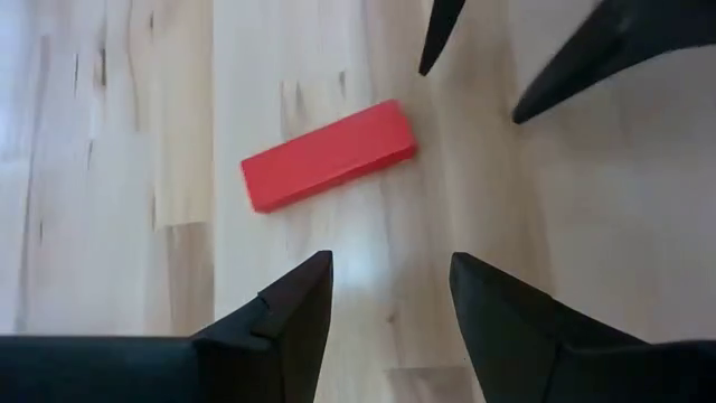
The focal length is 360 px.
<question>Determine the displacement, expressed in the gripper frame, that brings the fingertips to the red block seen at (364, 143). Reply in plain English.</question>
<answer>The three-part move needed to put the fingertips on the red block is 9 millimetres left, 21 millimetres up and 88 millimetres forward.</answer>
